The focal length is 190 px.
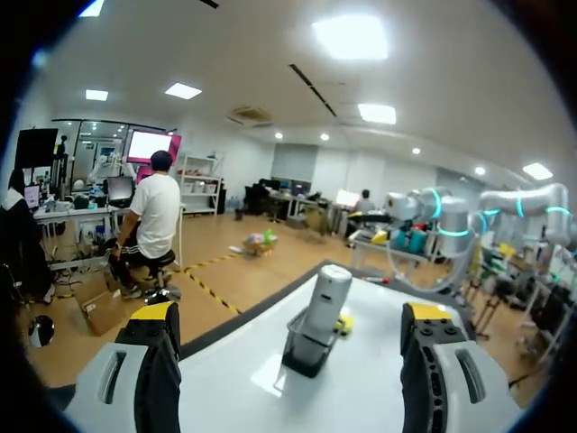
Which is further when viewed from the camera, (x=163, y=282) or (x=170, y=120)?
(x=170, y=120)

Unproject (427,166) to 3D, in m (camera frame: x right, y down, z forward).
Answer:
(3.362, -1.423, 3.760)

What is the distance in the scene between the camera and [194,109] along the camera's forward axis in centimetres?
340.3

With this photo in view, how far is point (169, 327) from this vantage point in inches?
2.68

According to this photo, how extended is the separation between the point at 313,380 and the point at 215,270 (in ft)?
6.791

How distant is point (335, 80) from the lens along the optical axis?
2018mm

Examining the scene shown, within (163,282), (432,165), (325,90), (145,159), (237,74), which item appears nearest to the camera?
(163,282)

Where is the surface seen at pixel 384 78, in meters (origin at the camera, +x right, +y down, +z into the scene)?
(1.127, -1.782, 1.652)

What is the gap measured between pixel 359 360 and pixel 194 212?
4920 millimetres

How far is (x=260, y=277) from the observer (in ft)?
7.052

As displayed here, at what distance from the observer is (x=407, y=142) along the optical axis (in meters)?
3.257

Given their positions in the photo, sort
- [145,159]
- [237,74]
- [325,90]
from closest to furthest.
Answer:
[145,159], [237,74], [325,90]

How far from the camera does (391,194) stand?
1.652ft

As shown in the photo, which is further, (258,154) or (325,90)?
(258,154)

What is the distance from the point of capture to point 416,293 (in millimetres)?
613

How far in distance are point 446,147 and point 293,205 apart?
437.3 centimetres

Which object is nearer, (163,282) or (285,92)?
(163,282)

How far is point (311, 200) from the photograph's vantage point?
5.175m

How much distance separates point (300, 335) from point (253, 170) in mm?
5875

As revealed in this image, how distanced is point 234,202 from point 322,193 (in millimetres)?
2546

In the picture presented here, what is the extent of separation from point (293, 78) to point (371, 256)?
3282 mm

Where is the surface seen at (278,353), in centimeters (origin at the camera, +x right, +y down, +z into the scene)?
(-2.9, 24.6, 30.2)

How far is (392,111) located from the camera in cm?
238.9
